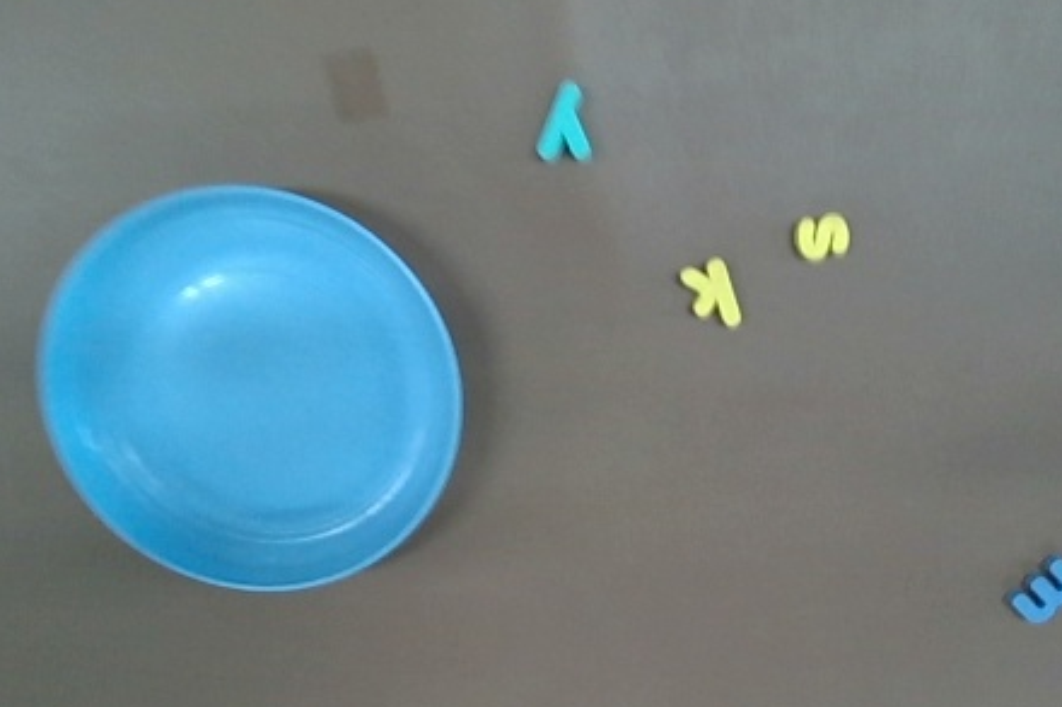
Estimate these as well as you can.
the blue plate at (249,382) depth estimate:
18.1 in
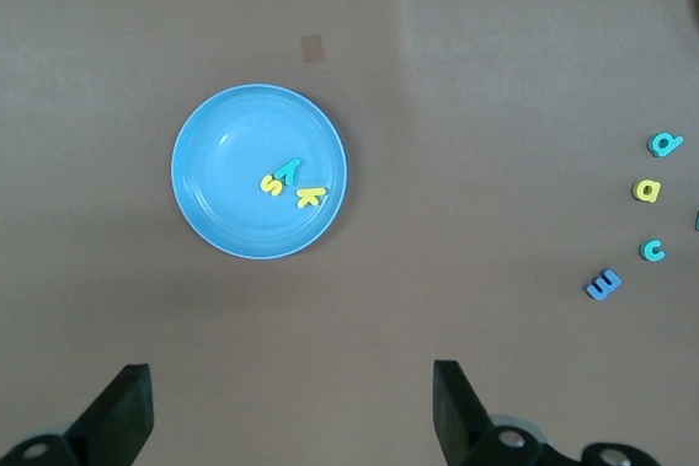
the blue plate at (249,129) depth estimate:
21.5 in
